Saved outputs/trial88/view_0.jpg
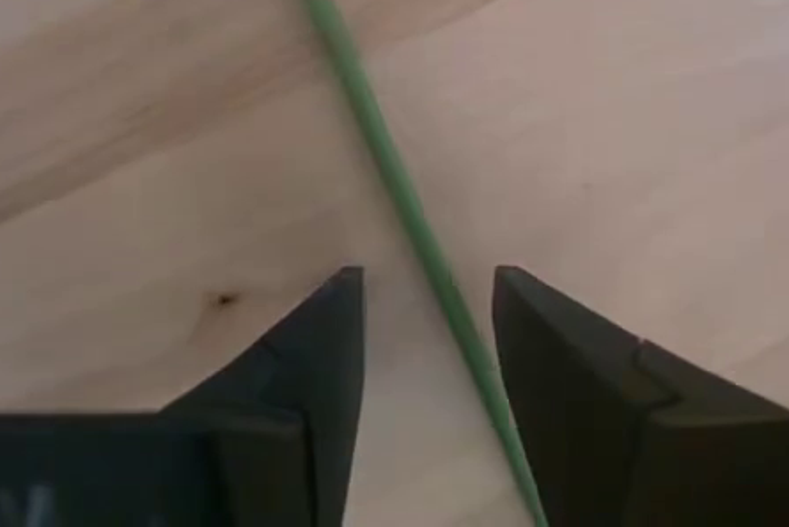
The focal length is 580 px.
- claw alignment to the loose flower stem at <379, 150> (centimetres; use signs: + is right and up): [-0.8, 2.7]
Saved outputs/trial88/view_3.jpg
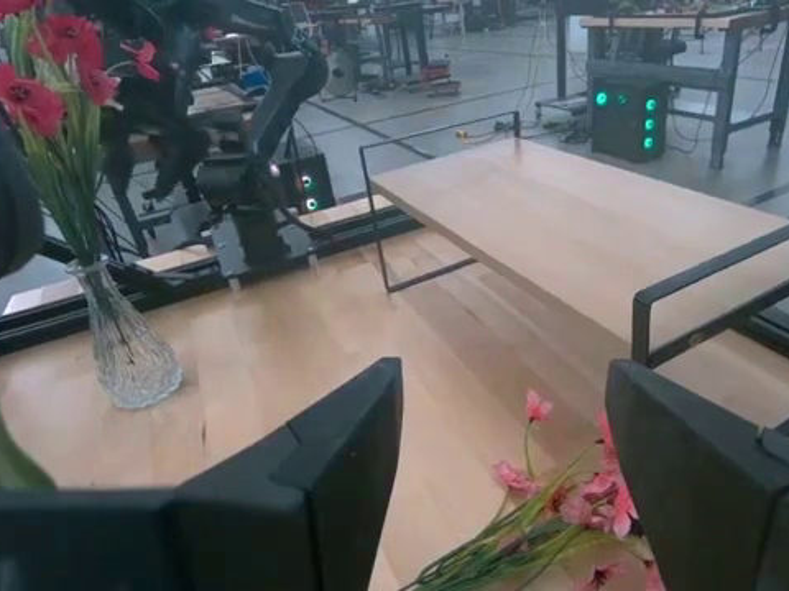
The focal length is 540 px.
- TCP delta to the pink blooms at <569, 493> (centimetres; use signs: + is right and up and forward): [6.1, -19.3, 18.7]
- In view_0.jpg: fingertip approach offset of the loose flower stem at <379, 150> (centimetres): 0.8
